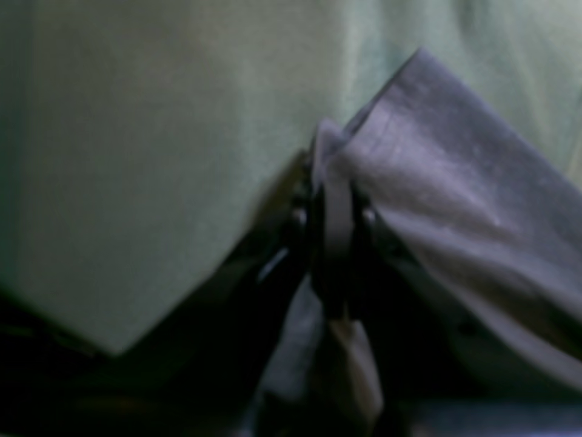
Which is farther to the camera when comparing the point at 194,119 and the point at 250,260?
the point at 194,119

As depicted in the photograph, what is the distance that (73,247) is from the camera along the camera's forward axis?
0.134 m

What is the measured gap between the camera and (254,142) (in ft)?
0.492

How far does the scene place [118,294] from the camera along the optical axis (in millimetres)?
132

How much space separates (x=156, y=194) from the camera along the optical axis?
5.55 inches

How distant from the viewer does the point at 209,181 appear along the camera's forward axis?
14.4 cm

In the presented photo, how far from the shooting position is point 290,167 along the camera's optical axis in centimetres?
14.9

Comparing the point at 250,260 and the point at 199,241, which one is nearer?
the point at 250,260

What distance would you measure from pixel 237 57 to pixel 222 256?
0.304 ft

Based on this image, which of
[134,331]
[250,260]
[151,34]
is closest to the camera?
[250,260]

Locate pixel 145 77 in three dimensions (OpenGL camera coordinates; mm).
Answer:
(-63, 62, -151)

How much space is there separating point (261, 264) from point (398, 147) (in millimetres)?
98

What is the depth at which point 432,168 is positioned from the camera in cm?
15.1

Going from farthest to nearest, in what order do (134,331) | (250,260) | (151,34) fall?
1. (151,34)
2. (134,331)
3. (250,260)

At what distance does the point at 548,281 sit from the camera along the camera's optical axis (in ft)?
0.488

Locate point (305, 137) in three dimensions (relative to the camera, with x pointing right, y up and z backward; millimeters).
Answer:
(7, 37, -153)

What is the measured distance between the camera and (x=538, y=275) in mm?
149

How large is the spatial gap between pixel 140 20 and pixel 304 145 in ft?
0.304

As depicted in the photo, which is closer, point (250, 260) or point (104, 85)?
point (250, 260)

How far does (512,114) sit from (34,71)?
0.225 metres

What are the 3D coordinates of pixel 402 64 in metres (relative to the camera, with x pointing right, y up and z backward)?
(0.058, 0.080, -0.166)

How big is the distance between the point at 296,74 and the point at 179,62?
5.3 centimetres

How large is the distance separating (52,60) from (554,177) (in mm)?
240
